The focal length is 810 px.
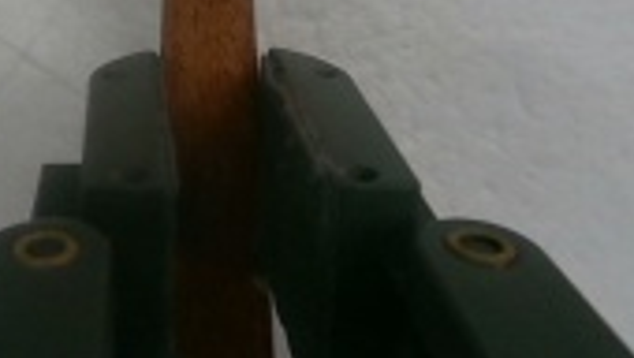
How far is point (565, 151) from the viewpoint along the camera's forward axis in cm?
14.1

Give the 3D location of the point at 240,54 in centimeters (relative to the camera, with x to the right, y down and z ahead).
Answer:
(-0.9, -1.5, 9.5)

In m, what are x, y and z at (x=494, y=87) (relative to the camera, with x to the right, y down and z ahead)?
(0.028, -0.015, 0.138)

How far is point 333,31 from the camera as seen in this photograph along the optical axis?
134mm

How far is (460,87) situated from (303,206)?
64 mm

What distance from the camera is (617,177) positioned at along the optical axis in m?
0.143

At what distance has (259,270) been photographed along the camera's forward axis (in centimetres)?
9.6

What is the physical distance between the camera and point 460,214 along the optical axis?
13.9cm

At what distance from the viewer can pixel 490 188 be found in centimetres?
14.0

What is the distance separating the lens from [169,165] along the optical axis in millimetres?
77

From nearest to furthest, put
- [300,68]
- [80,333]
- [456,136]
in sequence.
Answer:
1. [80,333]
2. [300,68]
3. [456,136]

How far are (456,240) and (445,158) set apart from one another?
0.211 feet

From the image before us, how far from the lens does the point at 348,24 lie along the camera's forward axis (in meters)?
0.134

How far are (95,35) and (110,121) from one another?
50mm

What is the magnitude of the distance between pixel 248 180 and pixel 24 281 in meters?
0.037

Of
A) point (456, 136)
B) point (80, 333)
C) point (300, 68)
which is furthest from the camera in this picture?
point (456, 136)

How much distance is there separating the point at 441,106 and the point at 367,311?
0.065 m

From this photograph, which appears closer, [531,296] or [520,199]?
[531,296]

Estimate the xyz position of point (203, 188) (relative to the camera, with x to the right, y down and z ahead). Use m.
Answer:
(-0.013, 0.001, 0.094)

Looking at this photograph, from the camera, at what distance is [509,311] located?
0.067 meters

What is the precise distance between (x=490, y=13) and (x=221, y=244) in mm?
67

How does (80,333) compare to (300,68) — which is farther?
(300,68)

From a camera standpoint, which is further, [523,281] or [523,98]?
[523,98]
